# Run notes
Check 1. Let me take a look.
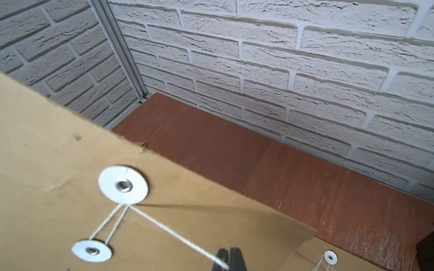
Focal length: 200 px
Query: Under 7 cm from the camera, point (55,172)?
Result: nope
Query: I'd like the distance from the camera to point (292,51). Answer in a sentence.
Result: Looking through the camera, point (292,51) is about 39.6 cm away.
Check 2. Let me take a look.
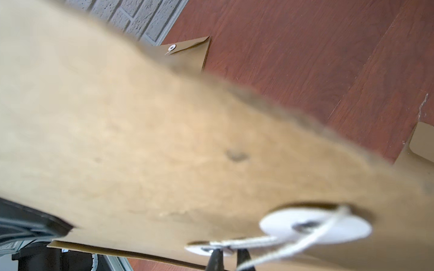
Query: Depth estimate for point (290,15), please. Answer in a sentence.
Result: From where the picture was taken, point (290,15) is about 42.1 cm away.
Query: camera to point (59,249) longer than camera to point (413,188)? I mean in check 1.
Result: nope
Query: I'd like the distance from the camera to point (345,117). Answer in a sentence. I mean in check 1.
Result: From where the picture was taken, point (345,117) is about 41.5 cm away.
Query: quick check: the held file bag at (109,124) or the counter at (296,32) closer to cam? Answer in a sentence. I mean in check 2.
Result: Comparing the held file bag at (109,124) and the counter at (296,32), the smaller distance from the camera belongs to the held file bag.
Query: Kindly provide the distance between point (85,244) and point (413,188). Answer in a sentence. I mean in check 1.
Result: Point (85,244) and point (413,188) sit about 60.7 cm from each other.
